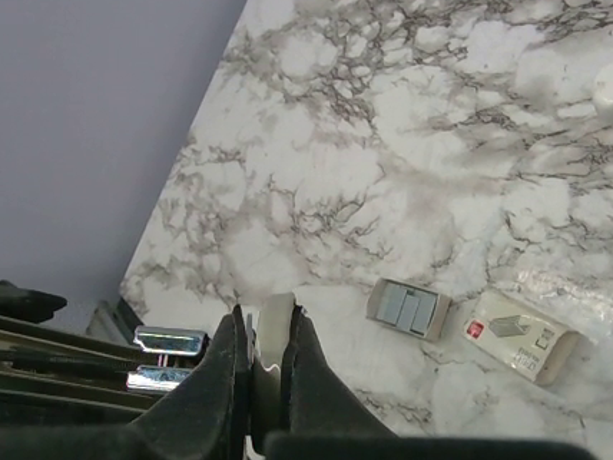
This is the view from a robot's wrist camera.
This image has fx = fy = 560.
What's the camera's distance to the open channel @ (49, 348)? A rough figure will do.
Roughly 0.17 metres.
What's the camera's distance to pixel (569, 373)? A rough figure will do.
Roughly 0.28 metres.
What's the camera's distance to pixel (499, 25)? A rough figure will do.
Roughly 0.40 metres.
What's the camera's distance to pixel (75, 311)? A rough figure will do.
Roughly 0.77 metres.
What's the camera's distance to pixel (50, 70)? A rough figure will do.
Roughly 0.69 metres.
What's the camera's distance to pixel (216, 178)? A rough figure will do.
Roughly 0.65 metres.
